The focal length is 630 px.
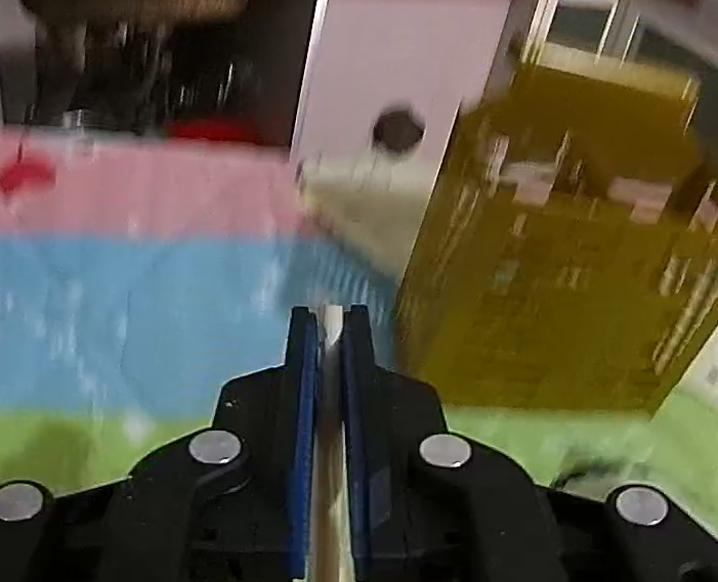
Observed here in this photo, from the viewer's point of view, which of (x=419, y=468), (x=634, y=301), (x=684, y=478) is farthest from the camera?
(x=684, y=478)

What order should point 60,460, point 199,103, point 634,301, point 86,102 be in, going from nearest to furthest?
point 60,460, point 634,301, point 86,102, point 199,103

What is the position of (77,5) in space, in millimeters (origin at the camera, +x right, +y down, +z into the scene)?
(-464, -454, 886)

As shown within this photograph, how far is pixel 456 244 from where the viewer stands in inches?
10.43

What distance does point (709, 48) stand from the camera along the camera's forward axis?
4.190ft

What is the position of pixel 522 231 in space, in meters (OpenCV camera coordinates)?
(0.064, -0.022, 0.240)

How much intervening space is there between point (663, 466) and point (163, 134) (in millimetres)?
1269

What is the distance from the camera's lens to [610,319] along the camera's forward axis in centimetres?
27.8

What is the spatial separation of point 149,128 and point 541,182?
120.4 cm

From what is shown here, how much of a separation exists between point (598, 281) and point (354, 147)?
1.19 metres

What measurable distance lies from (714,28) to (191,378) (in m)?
1.52

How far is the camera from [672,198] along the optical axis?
0.32m

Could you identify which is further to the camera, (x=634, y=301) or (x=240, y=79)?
(x=240, y=79)

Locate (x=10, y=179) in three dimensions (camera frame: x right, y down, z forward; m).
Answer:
(-0.218, -0.063, 0.350)

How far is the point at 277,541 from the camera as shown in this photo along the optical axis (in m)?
0.07

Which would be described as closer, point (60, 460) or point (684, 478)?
point (60, 460)

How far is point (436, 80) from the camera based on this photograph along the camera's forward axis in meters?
1.39

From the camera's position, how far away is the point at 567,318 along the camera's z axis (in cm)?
27.5

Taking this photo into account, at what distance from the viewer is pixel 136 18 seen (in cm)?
95.3

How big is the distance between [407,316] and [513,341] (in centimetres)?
6.4

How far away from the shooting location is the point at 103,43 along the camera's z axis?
1303 millimetres

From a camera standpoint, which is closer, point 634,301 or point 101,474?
point 101,474

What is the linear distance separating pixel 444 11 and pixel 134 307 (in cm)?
115.3
